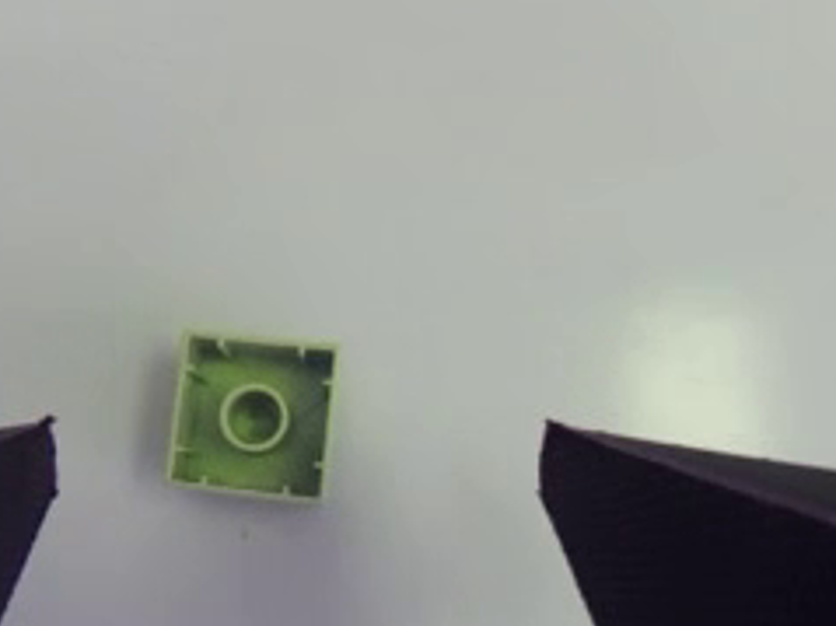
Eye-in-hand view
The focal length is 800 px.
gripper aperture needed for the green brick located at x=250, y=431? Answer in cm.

3.0 cm

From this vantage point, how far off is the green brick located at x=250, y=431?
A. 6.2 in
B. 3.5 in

A

